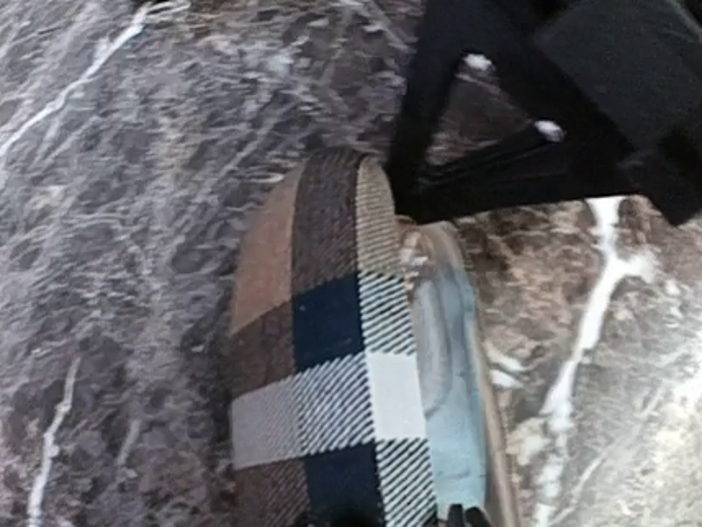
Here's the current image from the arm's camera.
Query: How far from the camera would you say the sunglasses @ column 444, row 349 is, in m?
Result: About 0.150 metres.
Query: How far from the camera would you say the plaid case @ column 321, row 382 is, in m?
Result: About 0.104 metres.
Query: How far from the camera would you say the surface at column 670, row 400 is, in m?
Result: About 0.150 metres.
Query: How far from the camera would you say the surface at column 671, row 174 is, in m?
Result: About 0.085 metres.
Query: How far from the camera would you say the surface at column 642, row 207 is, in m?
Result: About 0.169 metres.
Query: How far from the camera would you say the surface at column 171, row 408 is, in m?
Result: About 0.180 metres.
